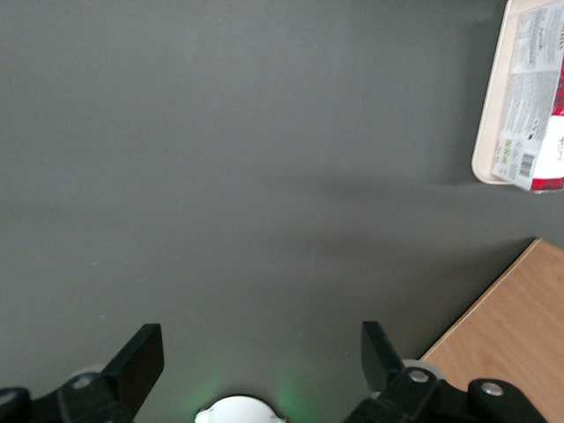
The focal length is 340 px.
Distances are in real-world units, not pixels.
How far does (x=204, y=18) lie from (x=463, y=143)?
0.404 m

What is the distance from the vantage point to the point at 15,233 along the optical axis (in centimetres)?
57.9

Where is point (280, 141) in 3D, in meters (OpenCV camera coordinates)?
(-0.006, -0.111, 0.509)

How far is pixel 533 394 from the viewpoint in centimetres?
43.3

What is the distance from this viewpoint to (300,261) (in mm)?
578

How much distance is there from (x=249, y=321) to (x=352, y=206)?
0.923 feet

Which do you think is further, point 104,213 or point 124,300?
point 124,300

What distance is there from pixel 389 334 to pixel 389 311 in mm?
51

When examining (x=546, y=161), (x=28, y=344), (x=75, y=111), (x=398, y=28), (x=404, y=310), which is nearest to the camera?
(x=546, y=161)

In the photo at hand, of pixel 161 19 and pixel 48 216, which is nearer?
pixel 161 19

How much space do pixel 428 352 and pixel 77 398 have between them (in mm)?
643

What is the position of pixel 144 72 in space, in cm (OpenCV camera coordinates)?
(-19.8, -20.4, 48.3)

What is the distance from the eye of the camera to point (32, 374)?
0.692 meters

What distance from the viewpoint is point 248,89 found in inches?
19.11

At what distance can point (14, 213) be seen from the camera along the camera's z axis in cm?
56.7

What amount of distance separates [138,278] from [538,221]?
670 millimetres

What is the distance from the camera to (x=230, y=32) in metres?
0.461

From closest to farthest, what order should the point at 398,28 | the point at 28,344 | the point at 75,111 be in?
the point at 398,28, the point at 75,111, the point at 28,344

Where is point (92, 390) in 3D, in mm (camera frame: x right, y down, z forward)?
(-56, 51, 99)

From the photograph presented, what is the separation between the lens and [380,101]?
1.588ft

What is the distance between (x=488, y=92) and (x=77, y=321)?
0.786 metres

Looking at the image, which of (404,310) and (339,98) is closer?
(339,98)

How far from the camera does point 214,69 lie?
478 mm
